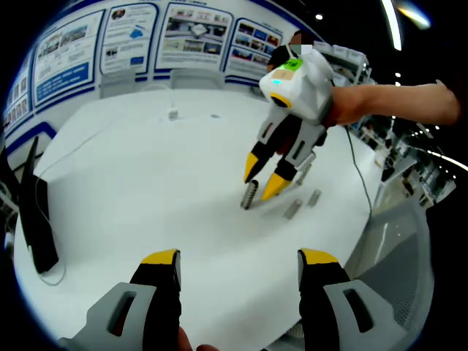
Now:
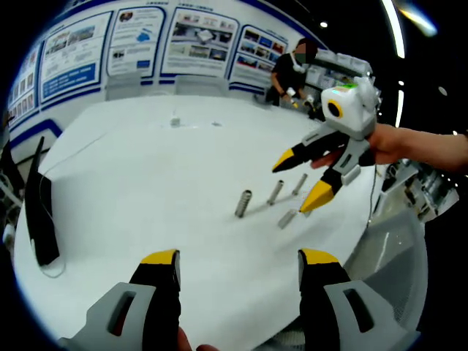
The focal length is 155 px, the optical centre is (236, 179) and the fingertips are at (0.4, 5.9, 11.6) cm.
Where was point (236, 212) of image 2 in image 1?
[242, 204]
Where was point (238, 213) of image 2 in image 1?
[244, 205]
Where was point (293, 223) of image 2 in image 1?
[299, 213]
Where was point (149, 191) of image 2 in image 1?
[148, 188]
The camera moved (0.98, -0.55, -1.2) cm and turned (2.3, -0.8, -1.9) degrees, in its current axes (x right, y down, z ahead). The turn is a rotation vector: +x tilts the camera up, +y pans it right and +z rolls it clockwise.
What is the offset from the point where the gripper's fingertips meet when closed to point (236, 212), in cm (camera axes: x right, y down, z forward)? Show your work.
Same point in image 1: (242, 204)
Lens distortion: small
Without the rotation = (242, 204) rotated by (-2.3, 0.8, 1.9) degrees = (243, 211)
Disparity in x = 243 - 236 = 7 px, too small to triangulate
Estimated depth ≈ 26.1 cm
Right of the camera = (x - centre x) · depth / focal length = (236 - 236) · 26.1 / 155 = 0.0 cm
Down from the camera = (y - centre y) · depth / focal length = (212 - 179) · 26.1 / 155 = 5.6 cm
Offset = (right, down, depth) - fingertips = (0.0, 5.6, 26.1) - (0.4, 5.9, 11.6) = (-0.4, -0.3, 14.5) cm
Would closing now pinch that exact spot? no
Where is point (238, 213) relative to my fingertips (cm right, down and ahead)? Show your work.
Same point in image 1: (244, 205)
Lens distortion: small
Without the rotation = (244, 205) rotated by (-2.3, 0.8, 1.9) degrees = (245, 212)
Disparity in x = 245 - 238 = 7 px, too small to triangulate
Estimated depth ≈ 25.9 cm
Right of the camera ≈ 0.4 cm
Down from the camera ≈ 5.9 cm
Offset = (right, down, depth) - fingertips = (0.4, 5.9, 25.9) - (0.4, 5.9, 11.6) = (0.0, 0.0, 14.3) cm
Would closing now pinch that exact spot? no
